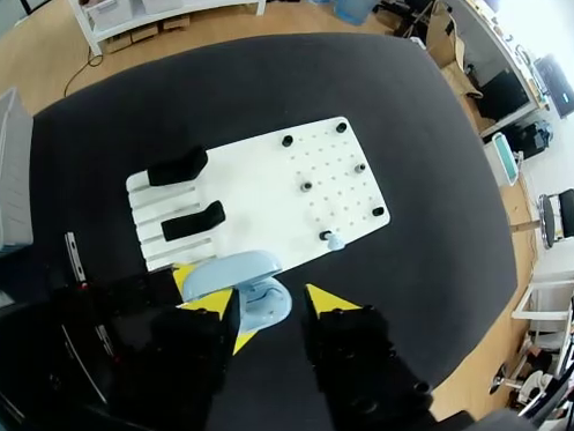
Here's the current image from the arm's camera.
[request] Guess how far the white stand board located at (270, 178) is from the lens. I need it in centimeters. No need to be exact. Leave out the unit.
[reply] 28
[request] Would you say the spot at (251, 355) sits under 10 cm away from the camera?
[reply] no
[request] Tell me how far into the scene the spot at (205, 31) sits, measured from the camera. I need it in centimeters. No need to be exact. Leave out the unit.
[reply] 114
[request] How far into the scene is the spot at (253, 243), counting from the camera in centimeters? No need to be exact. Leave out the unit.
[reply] 26
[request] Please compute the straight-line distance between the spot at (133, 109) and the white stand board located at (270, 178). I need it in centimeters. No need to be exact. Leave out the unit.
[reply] 21
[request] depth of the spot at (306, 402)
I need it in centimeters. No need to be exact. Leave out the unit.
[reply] 25
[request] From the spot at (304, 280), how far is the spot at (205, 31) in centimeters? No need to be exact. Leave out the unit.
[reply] 158
